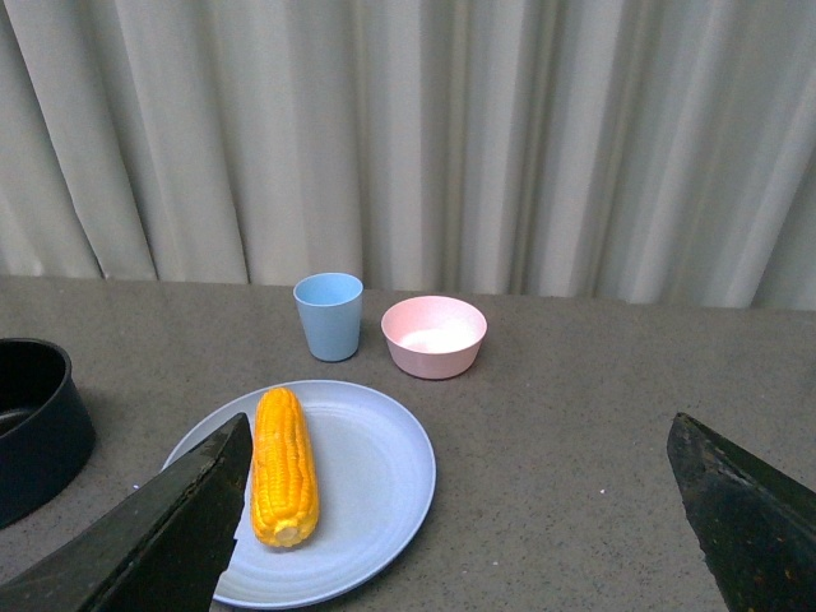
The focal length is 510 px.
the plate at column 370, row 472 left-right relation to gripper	Left
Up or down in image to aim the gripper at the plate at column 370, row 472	Down
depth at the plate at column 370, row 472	0.440 meters
